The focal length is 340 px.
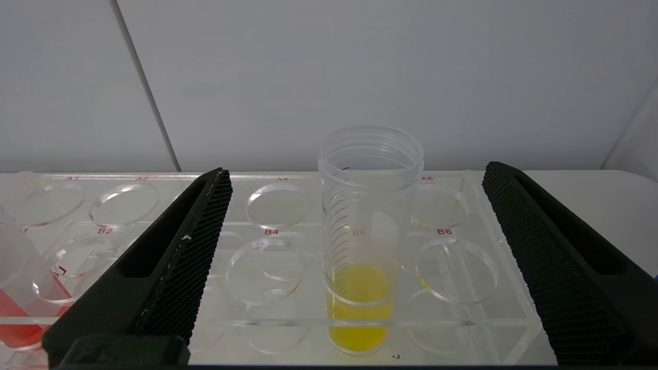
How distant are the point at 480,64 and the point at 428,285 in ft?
0.57

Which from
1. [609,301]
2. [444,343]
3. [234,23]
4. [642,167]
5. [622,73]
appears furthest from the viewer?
[642,167]

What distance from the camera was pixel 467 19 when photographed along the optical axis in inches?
9.13

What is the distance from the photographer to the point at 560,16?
0.23 m

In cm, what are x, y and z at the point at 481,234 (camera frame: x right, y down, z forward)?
(10.6, 3.1, 23.5)

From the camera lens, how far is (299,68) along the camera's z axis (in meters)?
0.25

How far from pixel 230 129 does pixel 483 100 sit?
0.21 metres

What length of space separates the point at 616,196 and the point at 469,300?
177 mm

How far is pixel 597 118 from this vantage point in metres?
0.28

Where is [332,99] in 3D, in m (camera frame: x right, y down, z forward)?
(0.001, -0.072, 0.269)

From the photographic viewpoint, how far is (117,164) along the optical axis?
0.31 metres

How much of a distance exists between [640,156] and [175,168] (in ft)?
1.36

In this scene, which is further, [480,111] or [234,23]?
[480,111]

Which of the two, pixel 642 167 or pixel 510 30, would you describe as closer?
pixel 510 30

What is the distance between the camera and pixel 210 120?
279mm

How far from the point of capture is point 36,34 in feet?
0.77

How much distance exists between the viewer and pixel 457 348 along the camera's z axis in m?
0.17

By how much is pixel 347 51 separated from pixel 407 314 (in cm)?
18.3

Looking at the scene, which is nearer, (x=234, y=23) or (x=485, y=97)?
(x=234, y=23)

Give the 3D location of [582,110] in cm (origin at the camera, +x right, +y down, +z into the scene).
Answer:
(21.1, -6.6, 28.0)

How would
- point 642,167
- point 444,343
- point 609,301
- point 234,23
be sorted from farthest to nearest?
point 642,167 > point 234,23 > point 444,343 > point 609,301

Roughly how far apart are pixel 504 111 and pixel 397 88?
94 mm

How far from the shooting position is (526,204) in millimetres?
97
